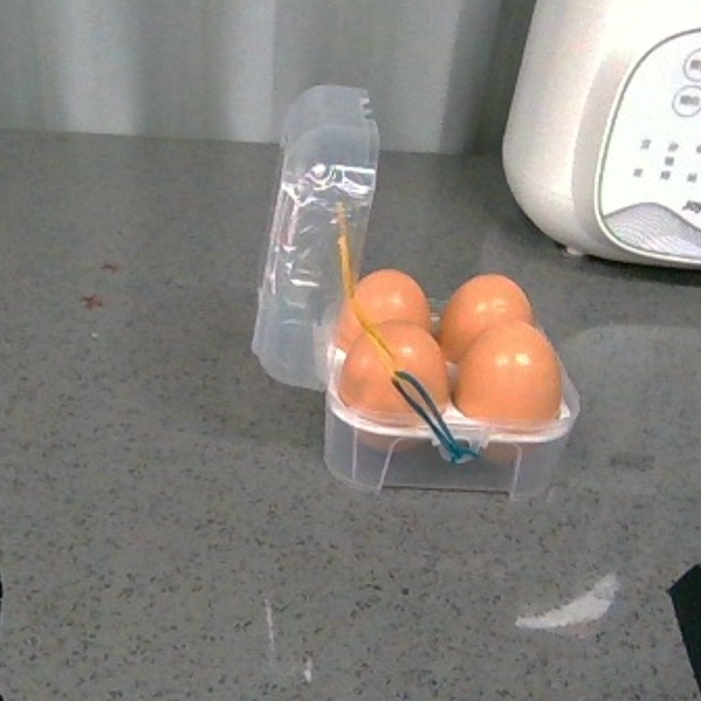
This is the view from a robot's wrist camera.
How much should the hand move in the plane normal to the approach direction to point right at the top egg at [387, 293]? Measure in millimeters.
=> 43mm to the right, 68mm down
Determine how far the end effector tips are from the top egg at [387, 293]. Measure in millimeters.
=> 261mm
